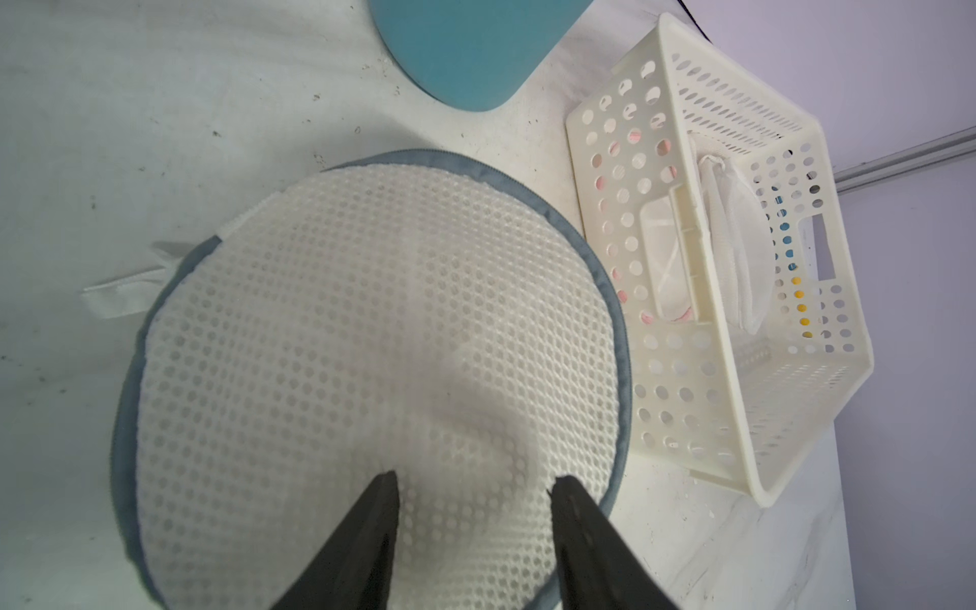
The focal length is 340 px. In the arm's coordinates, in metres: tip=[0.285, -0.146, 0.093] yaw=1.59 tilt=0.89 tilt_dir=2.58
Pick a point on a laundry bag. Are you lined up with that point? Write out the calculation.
Laundry bag: at (370, 316)
Going straight down, the gripper lands at: (472, 491)
Error right in the picture: about -0.029 m
Error up in the picture: about 0.047 m
Picture right, in the arm's axes = (cos(yaw), sin(yaw)) = (cos(1.59), sin(1.59)) = (-0.019, 1.000)
Picture up, in the arm's axes = (-sin(yaw), cos(yaw)) = (-1.000, -0.019)
Move = error right * picture right + error up * picture up = -0.029 * (-0.019, 1.000) + 0.047 * (-1.000, -0.019) = (-0.046, -0.030) m
Goal = tip + move = (0.285, -0.146) + (-0.046, -0.030) = (0.239, -0.176) m
Length of the move = sqrt((-0.046)^2 + (-0.030)^2) = 0.055 m
Lined up (within 0.02 m)? 0.055 >= 0.02, so no
